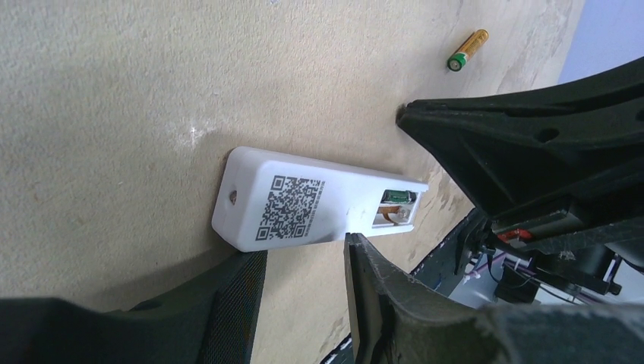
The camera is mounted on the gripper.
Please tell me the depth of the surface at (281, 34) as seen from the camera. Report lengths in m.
Approximately 0.120 m.
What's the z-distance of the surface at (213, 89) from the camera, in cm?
Close to 10.8 cm.
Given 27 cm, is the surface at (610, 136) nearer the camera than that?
yes
